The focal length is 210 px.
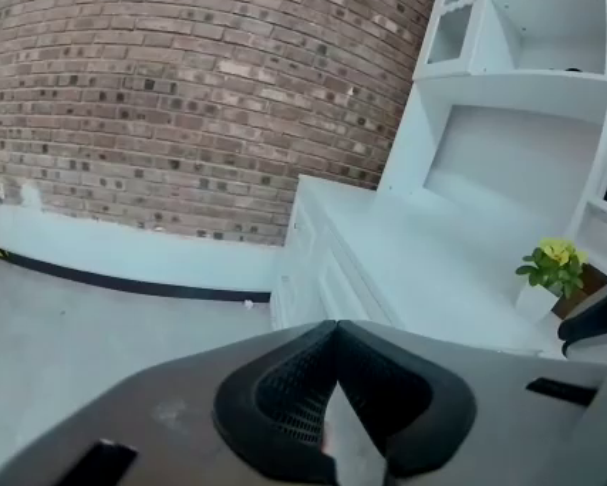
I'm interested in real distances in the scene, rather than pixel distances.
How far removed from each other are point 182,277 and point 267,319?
47.2 centimetres

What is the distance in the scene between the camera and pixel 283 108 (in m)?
0.741

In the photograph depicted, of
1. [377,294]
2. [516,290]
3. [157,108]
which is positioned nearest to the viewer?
[377,294]

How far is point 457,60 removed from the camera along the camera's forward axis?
0.427 m

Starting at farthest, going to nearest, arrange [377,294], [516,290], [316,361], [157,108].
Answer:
[157,108] → [516,290] → [377,294] → [316,361]

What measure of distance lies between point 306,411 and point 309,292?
1.633ft

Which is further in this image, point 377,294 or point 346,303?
point 346,303

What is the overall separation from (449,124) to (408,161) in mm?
293

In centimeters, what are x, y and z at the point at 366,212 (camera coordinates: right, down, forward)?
(16.9, -8.2, 56.0)

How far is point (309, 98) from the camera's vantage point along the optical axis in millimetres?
735

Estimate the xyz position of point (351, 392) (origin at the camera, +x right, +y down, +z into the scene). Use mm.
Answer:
(20, 70, 88)

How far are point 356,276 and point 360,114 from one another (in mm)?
776

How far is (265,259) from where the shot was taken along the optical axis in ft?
3.520

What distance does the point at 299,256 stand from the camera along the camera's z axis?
2.247 feet

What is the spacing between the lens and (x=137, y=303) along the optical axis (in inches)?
37.16

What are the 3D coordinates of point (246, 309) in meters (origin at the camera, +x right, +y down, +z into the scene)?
(-0.301, 0.350, 1.125)

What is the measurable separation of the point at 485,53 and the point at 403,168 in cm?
54.1

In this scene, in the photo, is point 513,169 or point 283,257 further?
point 283,257

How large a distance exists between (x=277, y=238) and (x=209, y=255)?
33.5 cm

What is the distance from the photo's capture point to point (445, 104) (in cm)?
69.1

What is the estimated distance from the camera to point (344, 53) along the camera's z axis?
64.9cm

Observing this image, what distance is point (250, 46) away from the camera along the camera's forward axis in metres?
0.590

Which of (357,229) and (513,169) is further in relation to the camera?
(513,169)
